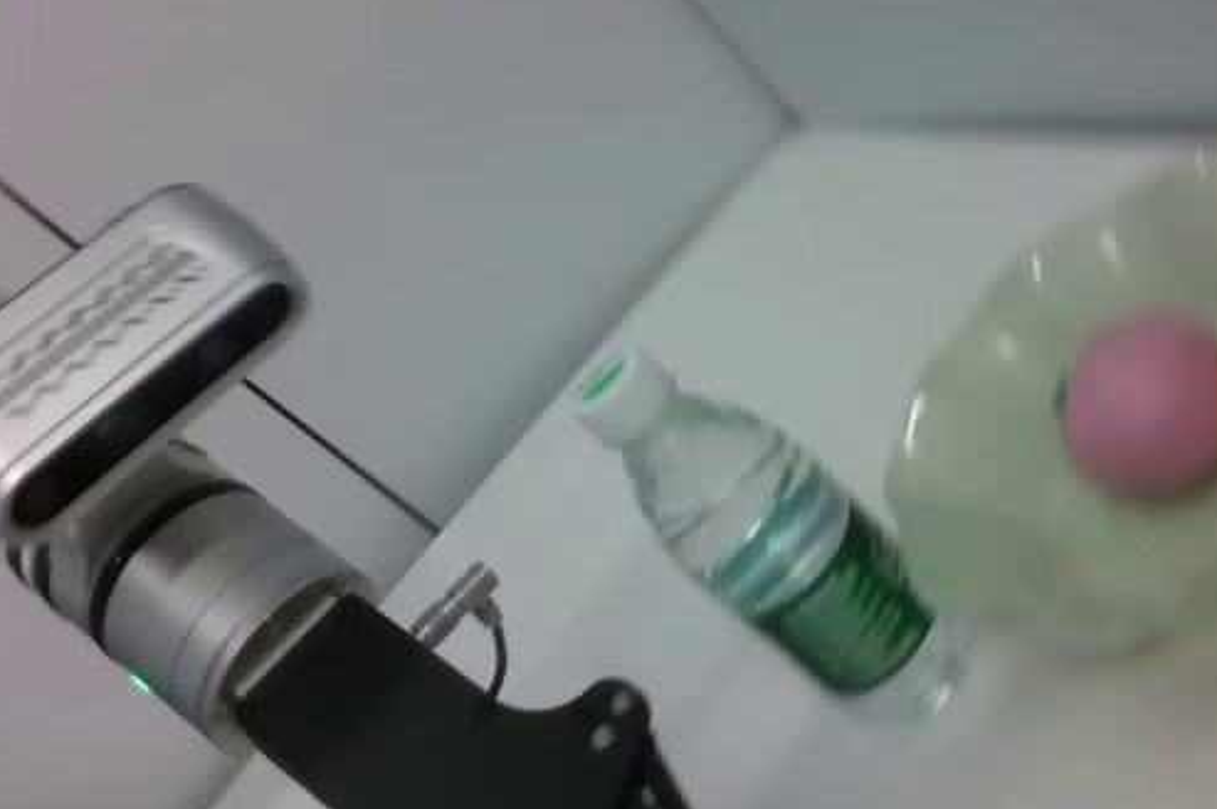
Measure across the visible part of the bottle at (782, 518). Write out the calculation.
Real span ≈ 5.8 cm
Opposite edges: (716, 597), (826, 467)
Apparent span = √((826 - 716)² + (597 - 467)²) = 170 px
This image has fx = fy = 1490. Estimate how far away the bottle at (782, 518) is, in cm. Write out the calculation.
Distance from the camera = focal length × real span / apparent span = 1490 × 5.8 / 170 = 50.8 cm
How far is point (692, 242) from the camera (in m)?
0.958
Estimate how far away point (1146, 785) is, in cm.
46.0
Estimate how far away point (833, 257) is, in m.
0.823
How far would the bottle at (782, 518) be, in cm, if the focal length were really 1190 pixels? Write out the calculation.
Distance from the camera = focal length × real span / apparent span = 1190 × 5.8 / 170 = 40.6 cm
